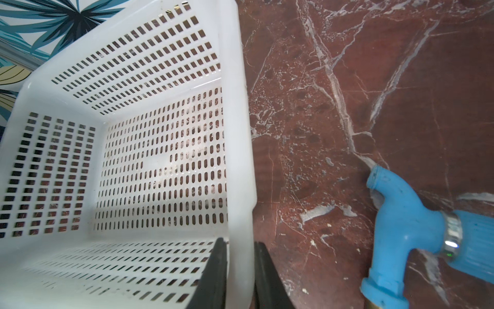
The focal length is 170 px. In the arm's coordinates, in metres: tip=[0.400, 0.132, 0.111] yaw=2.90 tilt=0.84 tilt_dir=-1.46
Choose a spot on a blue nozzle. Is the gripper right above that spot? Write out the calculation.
Blue nozzle: at (409, 225)
Where the gripper would land: (243, 250)
Error right in the image: about 0.101 m
Error up in the image: about 0.011 m
Image right, in the arm's axes = (cos(yaw), sin(yaw)) = (cos(2.90), sin(2.90)) = (-0.971, 0.239)
Image up, in the arm's axes = (-sin(yaw), cos(yaw)) = (-0.239, -0.971)
Move = error right * image right + error up * image up = 0.101 * (-0.971, 0.239) + 0.011 * (-0.239, -0.971) = (-0.101, 0.013) m
New position = tip + move = (0.400, 0.132) + (-0.101, 0.013) = (0.299, 0.145) m
Distance to move = sqrt((-0.101)^2 + 0.013^2) = 0.102 m
Lined up (within 0.02 m)? 0.102 >= 0.02, so no
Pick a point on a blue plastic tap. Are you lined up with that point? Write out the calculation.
Blue plastic tap: at (438, 230)
Where the gripper would land: (243, 250)
Error right in the image: about 0.115 m
Error up in the image: about 0.009 m
Image right, in the arm's axes = (cos(yaw), sin(yaw)) = (cos(2.90), sin(2.90)) = (-0.971, 0.239)
Image up, in the arm's axes = (-sin(yaw), cos(yaw)) = (-0.239, -0.971)
Move = error right * image right + error up * image up = 0.115 * (-0.971, 0.239) + 0.009 * (-0.239, -0.971) = (-0.114, 0.019) m
New position = tip + move = (0.400, 0.132) + (-0.114, 0.019) = (0.286, 0.151) m
Distance to move = sqrt((-0.114)^2 + 0.019^2) = 0.116 m
Lined up (within 0.02 m)? 0.116 >= 0.02, so no
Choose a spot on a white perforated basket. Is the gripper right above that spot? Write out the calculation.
White perforated basket: at (125, 142)
Where the gripper would land: (243, 250)
Error right in the image: about -0.244 m
Error up in the image: about 0.119 m
Image right, in the arm's axes = (cos(yaw), sin(yaw)) = (cos(2.90), sin(2.90)) = (-0.971, 0.239)
Image up, in the arm's axes = (-sin(yaw), cos(yaw)) = (-0.239, -0.971)
Move = error right * image right + error up * image up = -0.244 * (-0.971, 0.239) + 0.119 * (-0.239, -0.971) = (0.208, -0.174) m
New position = tip + move = (0.400, 0.132) + (0.208, -0.174) = (0.608, -0.042) m
Distance to move = sqrt(0.208^2 + (-0.174)^2) = 0.271 m
Lined up (within 0.02 m)? 0.271 >= 0.02, so no
